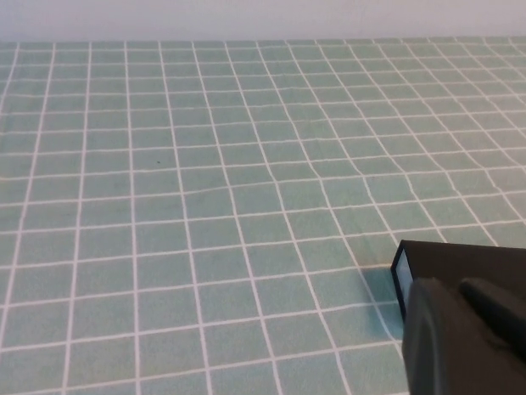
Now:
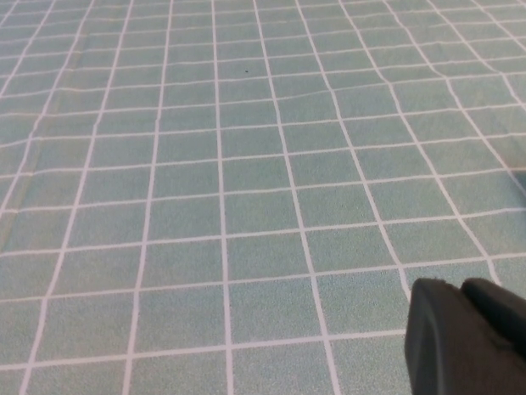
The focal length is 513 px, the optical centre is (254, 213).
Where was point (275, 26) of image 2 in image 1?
[183, 113]
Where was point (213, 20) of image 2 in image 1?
[128, 103]
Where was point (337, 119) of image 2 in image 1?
[233, 215]
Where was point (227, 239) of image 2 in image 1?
[140, 337]
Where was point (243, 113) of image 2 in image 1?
[154, 207]
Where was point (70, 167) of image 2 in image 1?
[0, 265]
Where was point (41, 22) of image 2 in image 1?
out of view
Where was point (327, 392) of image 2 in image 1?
out of view
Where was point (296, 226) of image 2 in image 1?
[196, 322]
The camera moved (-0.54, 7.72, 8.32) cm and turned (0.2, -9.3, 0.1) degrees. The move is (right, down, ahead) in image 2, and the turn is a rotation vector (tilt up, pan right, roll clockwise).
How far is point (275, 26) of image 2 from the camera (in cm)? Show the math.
In image 1: (183, 113)
Lens distortion: small
Without the rotation = (183, 113) rotated by (-0.2, 9.3, -0.1) degrees = (267, 116)
Disparity in y = 116 − 26 = 90 px
Pixels from centre = 116 − 213 = -97 px
Depth = (focal length × move down − pixels from centre × move ahead) ÷ disparity = (513 × 7.72 − (-97) × 8.32) ÷ 90 = (3960.36 − (-807.04)) ÷ 90 = 4767.4 ÷ 90 = 53.0 cm
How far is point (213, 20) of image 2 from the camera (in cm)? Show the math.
In image 1: (128, 103)
Lens distortion: small
Without the rotation = (128, 103) rotated by (-0.2, 9.3, -0.1) degrees = (214, 108)
Disparity in y = 108 − 20 = 88 px
Pixels from centre = 108 − 213 = -105 px
Depth = (focal length × move down − pixels from centre × move ahead) ÷ disparity = (513 × 7.72 − (-105) × 8.32) ÷ 88 = (3960.36 − (-873.6)) ÷ 88 = 4833.96 ÷ 88 = 54.9 cm
